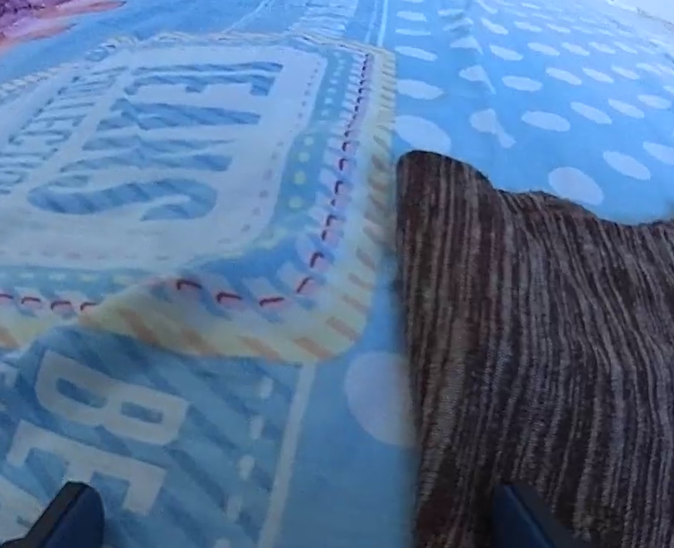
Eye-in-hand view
**Question:** Point to the blue blanket, then give the depth in mm.
**Answer:** (16, 364), 120 mm

